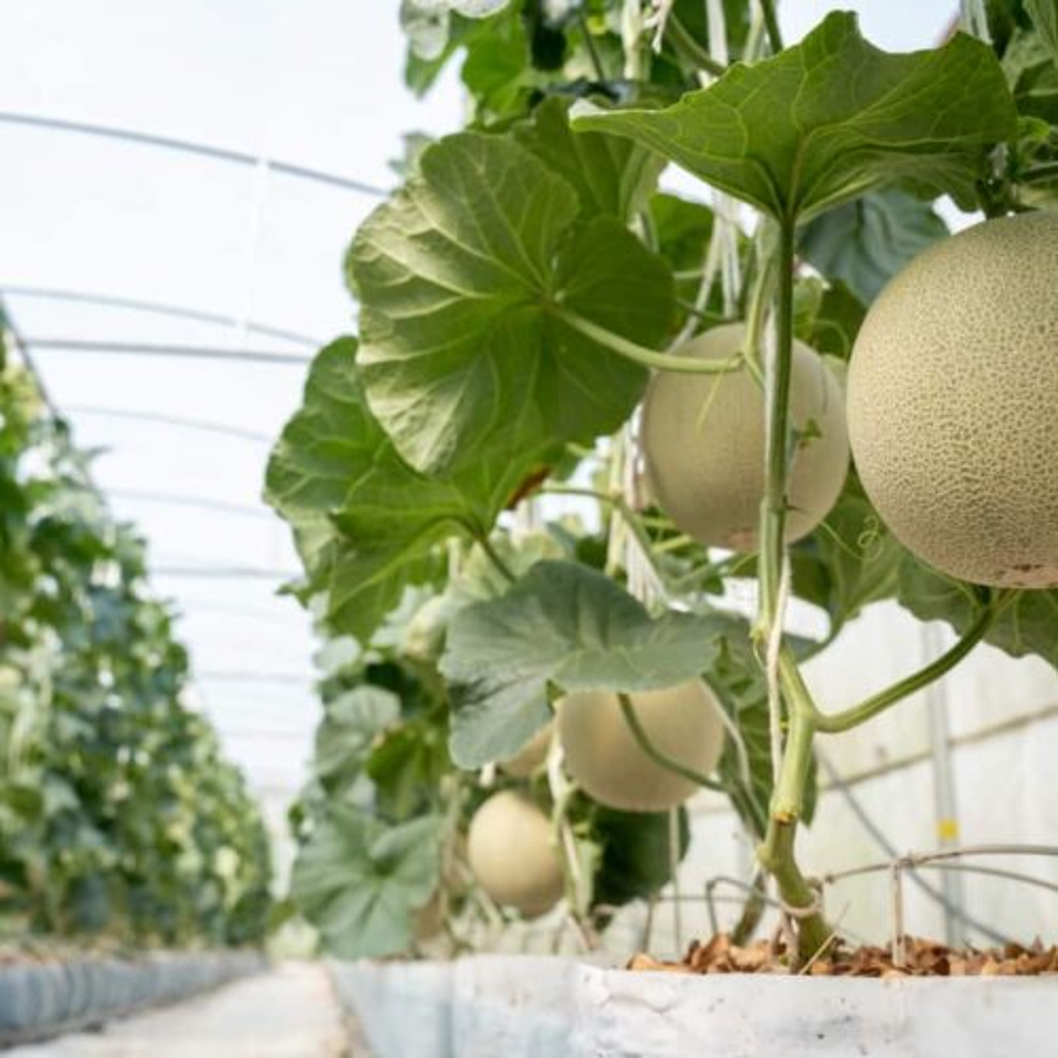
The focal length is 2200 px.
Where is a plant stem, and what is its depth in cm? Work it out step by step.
Position in the image: (771, 618)
Endpoints: (779, 229), (805, 957)
Span in the image = √((805 - 779)² + (957 - 229)²) = 728 px
Real span ≈ 37.1 cm
Depth = focal length × real span / span in the image = 2200 × 37.1 / 728 = 112.1 cm
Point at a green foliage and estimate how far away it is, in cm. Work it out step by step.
Position in the image: (834, 123)
Endpoints: (580, 128), (1012, 106)
Span in the image = √((1012 - 580)² + (128 - 106)²) = 433 px
Real span ≈ 21.3 cm
Depth = focal length × real span / span in the image = 2200 × 21.3 / 433 = 108.2 cm
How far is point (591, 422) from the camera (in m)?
1.53
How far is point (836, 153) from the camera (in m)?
1.12
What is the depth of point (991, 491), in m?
1.00
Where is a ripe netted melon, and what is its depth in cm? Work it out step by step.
Position in the image: (733, 445)
Endpoints: (642, 441), (847, 447)
Span in the image = √((847 - 642)² + (447 - 441)²) = 205 px
Real span ≈ 12.5 cm
Depth = focal length × real span / span in the image = 2200 × 12.5 / 205 = 134.1 cm
